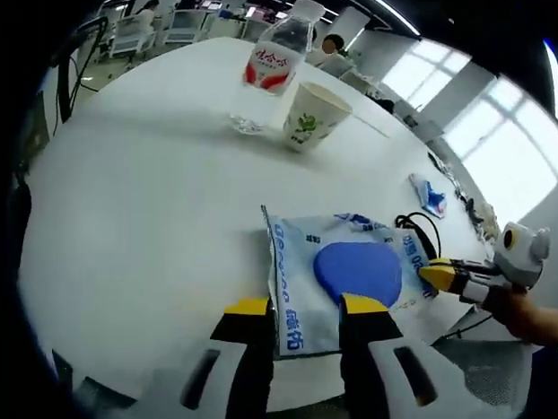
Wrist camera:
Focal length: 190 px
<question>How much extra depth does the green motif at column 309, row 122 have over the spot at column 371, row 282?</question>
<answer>0.052 m farther.</answer>
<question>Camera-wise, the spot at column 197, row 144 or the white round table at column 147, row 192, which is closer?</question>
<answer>The white round table at column 147, row 192.</answer>
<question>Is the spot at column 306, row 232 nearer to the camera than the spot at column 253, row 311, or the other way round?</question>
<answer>Closer: the spot at column 253, row 311</answer>
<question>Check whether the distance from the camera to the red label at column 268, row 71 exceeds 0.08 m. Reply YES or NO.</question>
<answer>YES</answer>
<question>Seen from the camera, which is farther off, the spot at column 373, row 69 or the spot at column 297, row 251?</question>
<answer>It would be the spot at column 373, row 69.</answer>
